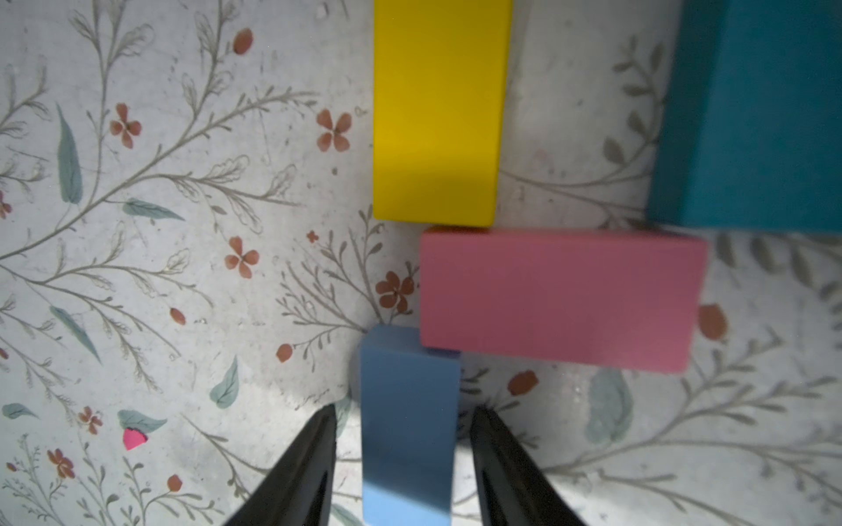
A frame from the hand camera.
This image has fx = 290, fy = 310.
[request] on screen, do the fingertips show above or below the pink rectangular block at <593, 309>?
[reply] Below.
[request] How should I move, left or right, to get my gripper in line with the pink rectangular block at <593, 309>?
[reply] Right.
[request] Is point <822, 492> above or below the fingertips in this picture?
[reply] Below.
